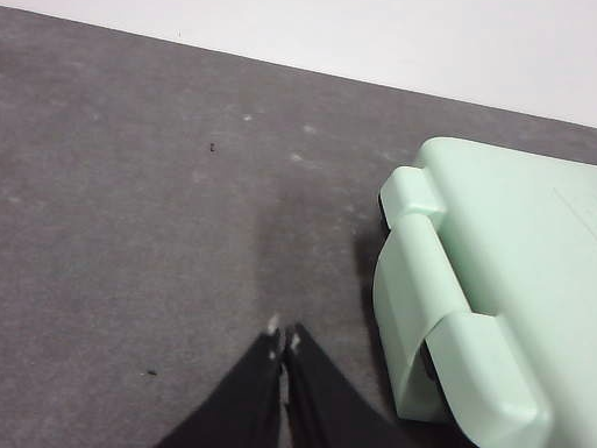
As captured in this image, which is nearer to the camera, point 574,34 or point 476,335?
point 476,335

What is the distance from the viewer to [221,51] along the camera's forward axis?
683mm

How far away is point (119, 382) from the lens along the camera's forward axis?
0.795ft

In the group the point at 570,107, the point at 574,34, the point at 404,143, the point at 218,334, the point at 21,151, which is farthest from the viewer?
the point at 570,107

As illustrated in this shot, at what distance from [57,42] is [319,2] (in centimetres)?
31.1

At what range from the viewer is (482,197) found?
28.5 centimetres

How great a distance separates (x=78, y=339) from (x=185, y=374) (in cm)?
5.5

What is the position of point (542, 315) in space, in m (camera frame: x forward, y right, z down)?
(0.209, 0.095, 0.036)

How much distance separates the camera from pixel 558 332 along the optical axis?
0.20 m

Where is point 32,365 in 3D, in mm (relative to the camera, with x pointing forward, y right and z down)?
(238, -121, 64)

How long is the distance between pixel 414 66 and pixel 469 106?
0.09 m

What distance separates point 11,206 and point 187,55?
0.37 metres

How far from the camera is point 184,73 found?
0.58 m

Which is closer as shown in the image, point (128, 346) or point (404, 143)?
point (128, 346)

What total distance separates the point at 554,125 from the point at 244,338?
619 mm

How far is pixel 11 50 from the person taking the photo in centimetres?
52.7

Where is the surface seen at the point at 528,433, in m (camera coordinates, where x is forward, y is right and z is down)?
(0.178, 0.076, 0.069)

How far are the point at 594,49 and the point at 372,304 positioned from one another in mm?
581

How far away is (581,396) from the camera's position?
0.584 feet

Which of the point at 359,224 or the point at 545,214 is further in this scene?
the point at 359,224

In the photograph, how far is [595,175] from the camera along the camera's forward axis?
1.142ft

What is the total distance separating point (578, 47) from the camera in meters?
0.70

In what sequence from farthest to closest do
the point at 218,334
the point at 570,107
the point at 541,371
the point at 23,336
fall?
the point at 570,107
the point at 218,334
the point at 23,336
the point at 541,371
